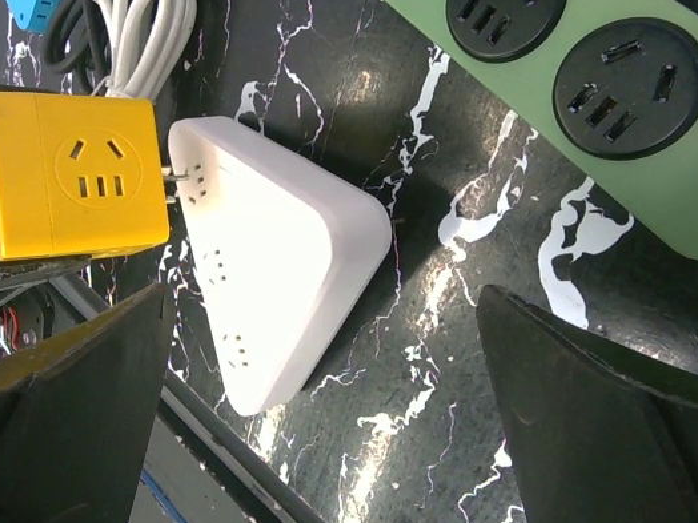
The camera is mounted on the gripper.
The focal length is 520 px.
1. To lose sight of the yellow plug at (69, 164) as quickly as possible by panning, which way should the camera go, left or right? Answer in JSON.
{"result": "right"}
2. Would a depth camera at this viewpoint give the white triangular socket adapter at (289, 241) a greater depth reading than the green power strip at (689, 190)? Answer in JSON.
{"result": "yes"}
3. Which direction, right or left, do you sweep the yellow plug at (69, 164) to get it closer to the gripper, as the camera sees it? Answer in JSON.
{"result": "right"}
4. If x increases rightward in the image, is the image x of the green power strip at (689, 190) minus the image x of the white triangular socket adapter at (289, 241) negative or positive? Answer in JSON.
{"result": "positive"}
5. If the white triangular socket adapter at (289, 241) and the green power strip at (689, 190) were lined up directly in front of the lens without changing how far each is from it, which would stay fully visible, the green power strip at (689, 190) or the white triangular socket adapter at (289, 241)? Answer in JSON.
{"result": "the green power strip"}
